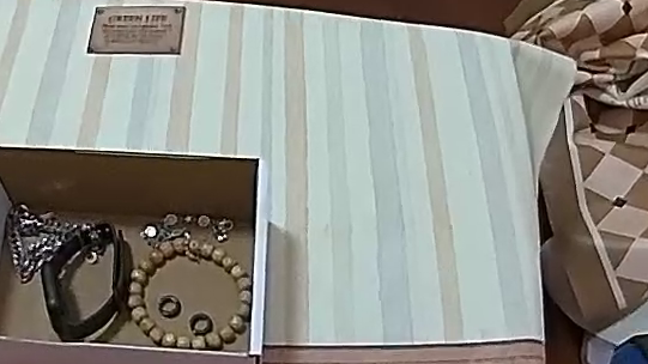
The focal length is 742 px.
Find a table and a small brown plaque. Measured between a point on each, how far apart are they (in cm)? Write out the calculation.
Table: at (401, 139), depth ≈ 52.5 cm
Small brown plaque: at (136, 29), depth ≈ 57.4 cm
Offset across the image ≈ 22.0 cm
Depth offset = 57.4 - 52.5 = 4.9 cm
Distance = √(offset across the image² + depth offset²) = √(22.0² + 4.9²) = 22.5 cm
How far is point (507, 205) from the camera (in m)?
0.50
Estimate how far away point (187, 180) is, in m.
0.44
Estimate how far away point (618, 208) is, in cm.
80.2
